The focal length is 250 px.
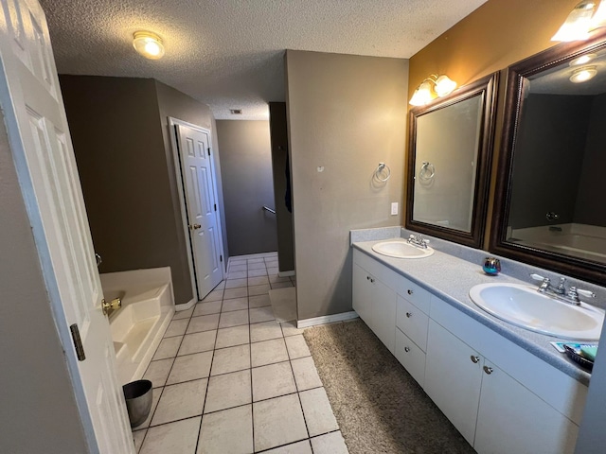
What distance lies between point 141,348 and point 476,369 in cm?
224

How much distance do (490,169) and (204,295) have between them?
310cm

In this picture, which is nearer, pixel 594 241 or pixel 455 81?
pixel 594 241

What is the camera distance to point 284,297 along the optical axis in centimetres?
300

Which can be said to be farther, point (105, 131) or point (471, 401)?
point (105, 131)

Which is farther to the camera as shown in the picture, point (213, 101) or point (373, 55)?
point (213, 101)

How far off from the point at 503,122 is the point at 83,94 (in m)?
3.32

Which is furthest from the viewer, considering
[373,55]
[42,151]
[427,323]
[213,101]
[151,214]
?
[213,101]

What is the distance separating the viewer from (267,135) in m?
4.30

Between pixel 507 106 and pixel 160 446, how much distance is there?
2.72m

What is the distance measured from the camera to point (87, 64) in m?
2.03

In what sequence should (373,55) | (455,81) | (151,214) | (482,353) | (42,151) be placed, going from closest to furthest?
(42,151)
(482,353)
(455,81)
(373,55)
(151,214)

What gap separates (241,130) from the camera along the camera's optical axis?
416cm

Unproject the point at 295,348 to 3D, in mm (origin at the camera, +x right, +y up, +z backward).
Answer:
(-61, -1040, -2105)

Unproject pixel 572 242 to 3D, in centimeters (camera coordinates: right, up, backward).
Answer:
(131, -8, -120)

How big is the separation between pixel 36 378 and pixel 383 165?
2357 mm

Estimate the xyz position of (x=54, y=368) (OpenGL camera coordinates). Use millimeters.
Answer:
(-581, -331, -576)

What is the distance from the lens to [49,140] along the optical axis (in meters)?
0.73

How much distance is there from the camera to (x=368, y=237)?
2.35 metres

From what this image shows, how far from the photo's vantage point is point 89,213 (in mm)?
2408

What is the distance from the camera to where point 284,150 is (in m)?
3.37

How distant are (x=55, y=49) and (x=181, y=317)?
2.47 m

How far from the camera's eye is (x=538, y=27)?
1252 mm
